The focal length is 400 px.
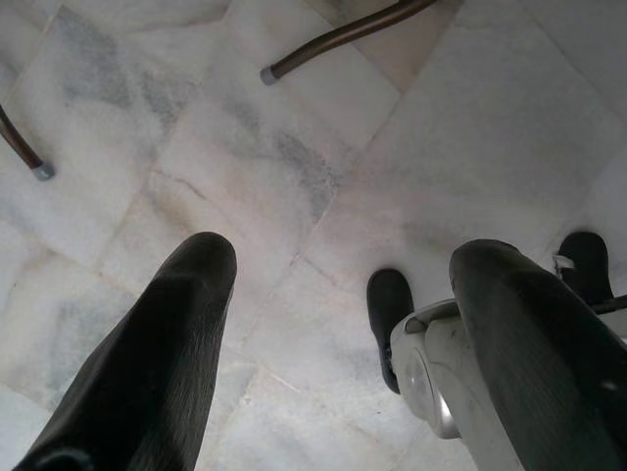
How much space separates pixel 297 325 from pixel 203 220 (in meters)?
0.222

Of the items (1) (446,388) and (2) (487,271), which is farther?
(1) (446,388)

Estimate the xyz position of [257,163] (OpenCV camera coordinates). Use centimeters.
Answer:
(-9.2, -11.3, 62.5)

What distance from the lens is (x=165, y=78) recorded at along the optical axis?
630 millimetres

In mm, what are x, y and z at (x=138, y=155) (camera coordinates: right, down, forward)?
(-283, -128, 636)

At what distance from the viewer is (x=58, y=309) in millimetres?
652

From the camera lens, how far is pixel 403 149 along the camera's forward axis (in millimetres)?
612

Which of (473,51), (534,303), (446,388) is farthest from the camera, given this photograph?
(473,51)

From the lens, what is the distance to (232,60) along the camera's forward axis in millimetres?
623

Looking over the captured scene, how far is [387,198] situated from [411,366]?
0.339 metres

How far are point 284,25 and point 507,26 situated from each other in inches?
13.35

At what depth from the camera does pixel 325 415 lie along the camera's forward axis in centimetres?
63.0

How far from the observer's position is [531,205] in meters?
0.605

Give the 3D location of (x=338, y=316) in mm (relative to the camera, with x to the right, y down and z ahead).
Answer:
(35, 126, 625)

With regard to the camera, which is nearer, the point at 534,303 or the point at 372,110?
the point at 534,303

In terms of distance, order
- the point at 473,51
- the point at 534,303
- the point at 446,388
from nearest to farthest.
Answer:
the point at 534,303, the point at 446,388, the point at 473,51

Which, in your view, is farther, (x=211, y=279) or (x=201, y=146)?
(x=201, y=146)

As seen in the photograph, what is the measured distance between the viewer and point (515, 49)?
1.967ft

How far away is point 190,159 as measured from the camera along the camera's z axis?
0.631 meters

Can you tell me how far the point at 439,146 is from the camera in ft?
1.997

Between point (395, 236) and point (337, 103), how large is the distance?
224 millimetres

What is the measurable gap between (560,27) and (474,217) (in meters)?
0.310

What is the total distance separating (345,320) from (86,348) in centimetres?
42.6
